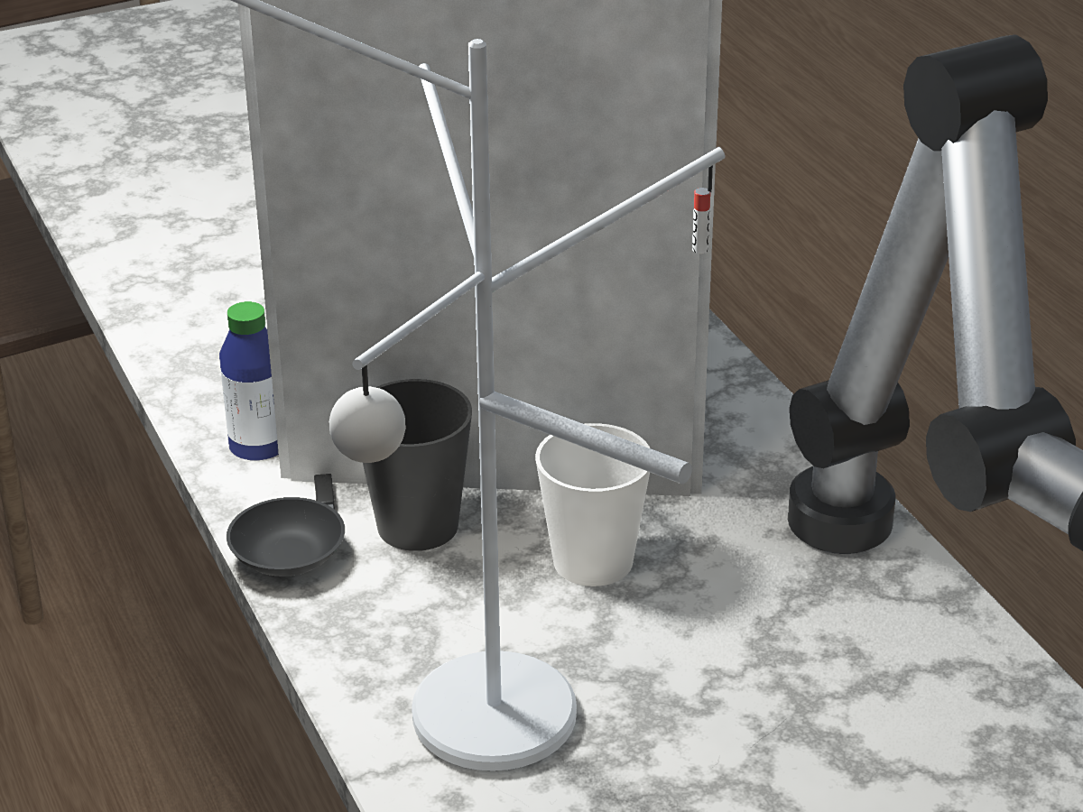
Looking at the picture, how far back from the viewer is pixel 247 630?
3.014 metres

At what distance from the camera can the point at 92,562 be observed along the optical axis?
3140mm

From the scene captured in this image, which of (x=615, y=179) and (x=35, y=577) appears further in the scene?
(x=35, y=577)

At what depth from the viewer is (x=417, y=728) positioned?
1.538 metres

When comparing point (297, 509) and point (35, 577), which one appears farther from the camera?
point (35, 577)

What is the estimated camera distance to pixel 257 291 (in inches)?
80.54

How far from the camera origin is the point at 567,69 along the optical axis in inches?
61.98

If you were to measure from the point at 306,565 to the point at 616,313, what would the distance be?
0.996ft

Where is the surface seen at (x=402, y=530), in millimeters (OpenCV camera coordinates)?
(-107, 97, 1708)

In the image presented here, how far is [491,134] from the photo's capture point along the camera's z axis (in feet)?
5.277

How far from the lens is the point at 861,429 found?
1.657 meters

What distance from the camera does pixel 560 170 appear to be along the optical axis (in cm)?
162.0

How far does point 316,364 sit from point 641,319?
25.9cm

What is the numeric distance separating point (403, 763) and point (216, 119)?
1.013 meters

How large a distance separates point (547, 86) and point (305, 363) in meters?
0.311

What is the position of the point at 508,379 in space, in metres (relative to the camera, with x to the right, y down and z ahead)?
(-0.026, -0.021, 1.727)

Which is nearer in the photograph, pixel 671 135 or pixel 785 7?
pixel 671 135
